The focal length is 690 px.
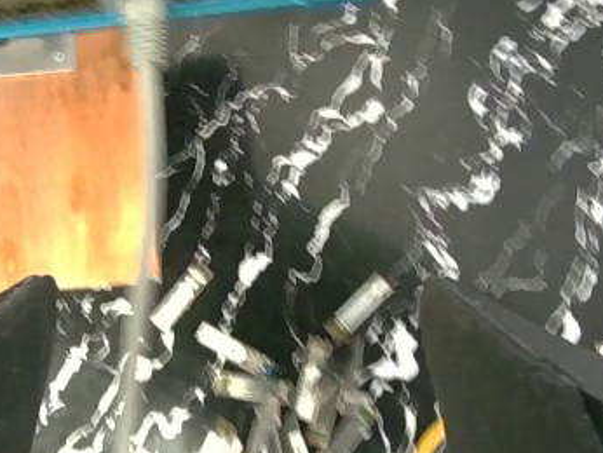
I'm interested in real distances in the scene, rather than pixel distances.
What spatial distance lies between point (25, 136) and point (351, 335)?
288 mm

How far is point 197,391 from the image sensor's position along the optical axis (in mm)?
488

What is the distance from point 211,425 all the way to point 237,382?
3.6cm

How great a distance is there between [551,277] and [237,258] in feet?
0.787

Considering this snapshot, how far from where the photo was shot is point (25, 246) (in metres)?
0.487

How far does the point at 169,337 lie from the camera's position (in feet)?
1.622

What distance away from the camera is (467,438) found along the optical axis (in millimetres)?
124

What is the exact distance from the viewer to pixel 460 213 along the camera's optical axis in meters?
0.543

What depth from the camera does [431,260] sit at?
0.531 meters

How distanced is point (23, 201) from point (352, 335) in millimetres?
263

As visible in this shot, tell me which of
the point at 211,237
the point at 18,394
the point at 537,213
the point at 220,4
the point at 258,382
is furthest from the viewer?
the point at 537,213

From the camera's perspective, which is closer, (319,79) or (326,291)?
(326,291)

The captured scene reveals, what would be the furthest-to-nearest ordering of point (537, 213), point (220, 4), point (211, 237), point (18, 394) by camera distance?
point (537, 213) > point (211, 237) > point (220, 4) > point (18, 394)

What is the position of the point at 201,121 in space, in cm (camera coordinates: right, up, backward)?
(-8.0, 8.4, -53.9)

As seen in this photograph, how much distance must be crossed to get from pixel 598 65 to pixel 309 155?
262 millimetres

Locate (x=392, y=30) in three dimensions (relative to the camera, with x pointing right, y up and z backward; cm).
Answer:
(7.6, 16.6, -57.8)

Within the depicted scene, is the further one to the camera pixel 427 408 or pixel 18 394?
pixel 427 408

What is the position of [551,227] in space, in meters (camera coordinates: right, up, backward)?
(0.194, 0.000, -0.549)

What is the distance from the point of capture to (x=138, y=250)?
0.496 meters

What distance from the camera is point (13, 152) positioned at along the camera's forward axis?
50.2cm

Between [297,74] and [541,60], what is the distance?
0.207 metres

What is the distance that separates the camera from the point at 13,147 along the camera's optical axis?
0.503 meters

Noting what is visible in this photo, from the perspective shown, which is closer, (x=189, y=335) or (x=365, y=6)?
(x=189, y=335)
